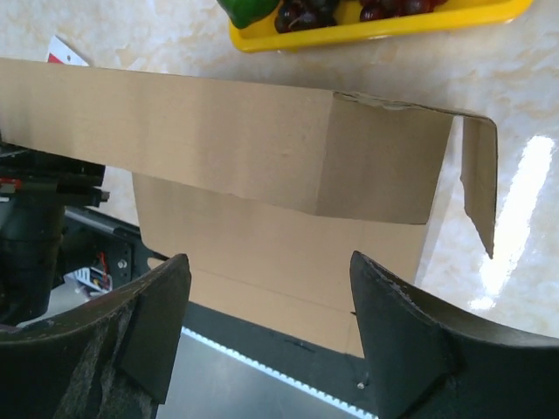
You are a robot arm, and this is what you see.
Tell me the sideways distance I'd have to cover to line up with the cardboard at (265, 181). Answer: Left: 4 mm.
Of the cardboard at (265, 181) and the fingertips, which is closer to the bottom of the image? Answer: The fingertips.
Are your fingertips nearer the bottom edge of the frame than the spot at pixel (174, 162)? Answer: Yes.
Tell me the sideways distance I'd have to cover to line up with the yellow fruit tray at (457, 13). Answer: Right: 136 mm.
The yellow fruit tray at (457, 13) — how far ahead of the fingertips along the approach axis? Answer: Approx. 194 mm.
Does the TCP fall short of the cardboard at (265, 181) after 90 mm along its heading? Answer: No.
